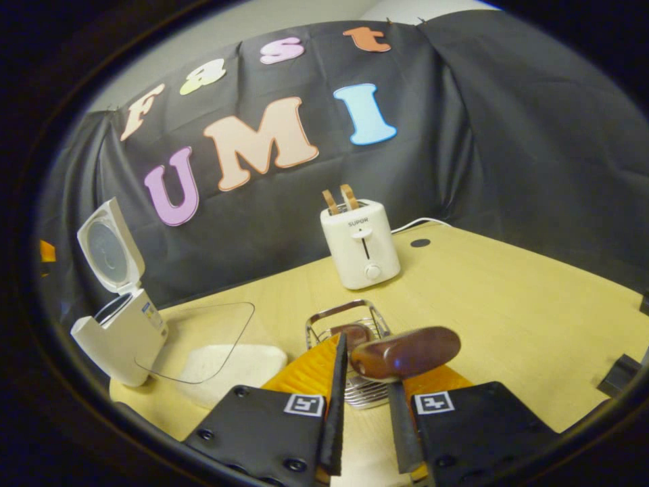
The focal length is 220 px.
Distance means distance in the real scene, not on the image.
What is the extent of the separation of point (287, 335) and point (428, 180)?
18.1 cm

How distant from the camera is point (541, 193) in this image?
12.2 cm

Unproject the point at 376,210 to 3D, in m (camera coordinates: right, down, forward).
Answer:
(0.023, -0.017, 0.093)

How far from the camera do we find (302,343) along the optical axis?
80 millimetres

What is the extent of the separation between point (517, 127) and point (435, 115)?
89 millimetres

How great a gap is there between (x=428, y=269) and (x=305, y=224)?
0.381 feet

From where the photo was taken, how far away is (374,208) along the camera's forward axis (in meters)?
0.09

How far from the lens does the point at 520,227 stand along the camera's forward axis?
0.16 meters

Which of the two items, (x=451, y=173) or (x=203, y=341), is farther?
(x=451, y=173)

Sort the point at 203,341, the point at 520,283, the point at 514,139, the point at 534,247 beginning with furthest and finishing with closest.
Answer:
the point at 534,247, the point at 514,139, the point at 203,341, the point at 520,283

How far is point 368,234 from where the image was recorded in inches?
3.59

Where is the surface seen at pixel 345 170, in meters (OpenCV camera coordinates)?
(0.016, -0.071, 0.177)

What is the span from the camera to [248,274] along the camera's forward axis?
19.8 centimetres

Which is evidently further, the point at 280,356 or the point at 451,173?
the point at 451,173

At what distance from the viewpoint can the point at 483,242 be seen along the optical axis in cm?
10.9

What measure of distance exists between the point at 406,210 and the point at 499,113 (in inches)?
6.55

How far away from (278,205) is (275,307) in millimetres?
104

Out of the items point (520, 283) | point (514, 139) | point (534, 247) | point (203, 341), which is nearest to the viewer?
point (520, 283)

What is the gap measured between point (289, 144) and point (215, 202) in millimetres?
89

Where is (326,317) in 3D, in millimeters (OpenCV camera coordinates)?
(0, 38, 93)

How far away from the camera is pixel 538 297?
52mm

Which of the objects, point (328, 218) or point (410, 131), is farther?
point (410, 131)

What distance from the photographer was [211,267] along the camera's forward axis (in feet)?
0.64
